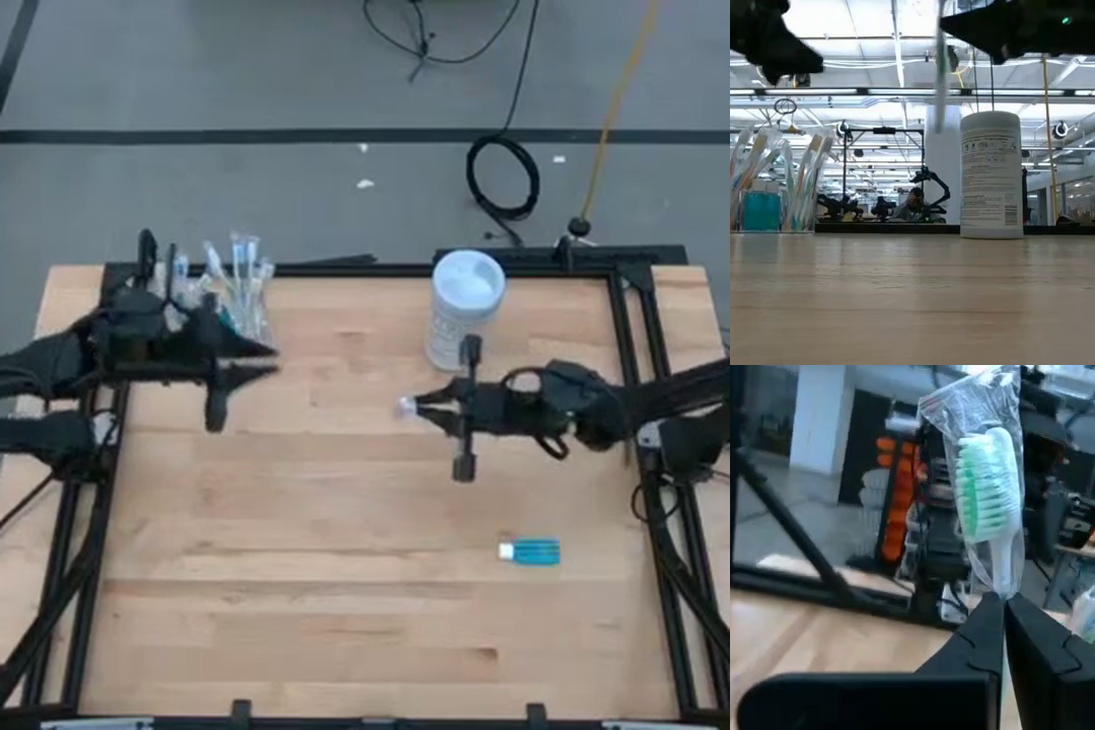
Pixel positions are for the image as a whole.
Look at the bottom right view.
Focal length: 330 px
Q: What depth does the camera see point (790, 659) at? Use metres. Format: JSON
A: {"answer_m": 0.469}
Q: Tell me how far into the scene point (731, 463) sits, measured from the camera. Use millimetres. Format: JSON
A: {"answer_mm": 560}
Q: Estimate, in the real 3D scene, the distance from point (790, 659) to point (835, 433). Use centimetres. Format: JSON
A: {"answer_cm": 502.2}
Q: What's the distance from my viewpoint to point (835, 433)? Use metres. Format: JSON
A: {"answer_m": 5.059}
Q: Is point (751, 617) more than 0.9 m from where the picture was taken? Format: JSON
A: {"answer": false}
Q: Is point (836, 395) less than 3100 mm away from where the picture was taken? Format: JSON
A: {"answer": false}
